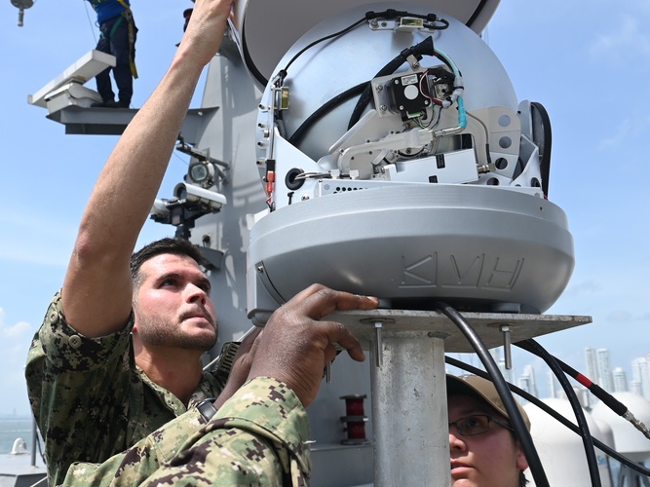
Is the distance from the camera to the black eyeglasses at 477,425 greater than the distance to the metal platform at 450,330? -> yes
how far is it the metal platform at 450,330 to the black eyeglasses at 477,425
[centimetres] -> 63.8 centimetres
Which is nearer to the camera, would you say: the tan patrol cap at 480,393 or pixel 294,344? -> pixel 294,344
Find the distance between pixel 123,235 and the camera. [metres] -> 1.461 metres
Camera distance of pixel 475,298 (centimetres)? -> 134.5 centimetres
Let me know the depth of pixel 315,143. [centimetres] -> 147.6 centimetres
